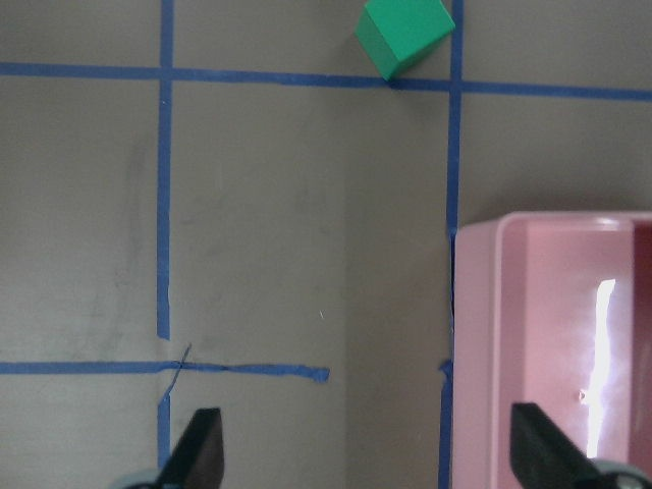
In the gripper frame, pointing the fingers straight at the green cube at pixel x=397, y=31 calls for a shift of 0.04 m to the right and 0.19 m up.
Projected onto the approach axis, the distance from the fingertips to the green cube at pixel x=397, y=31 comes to 0.20 m.
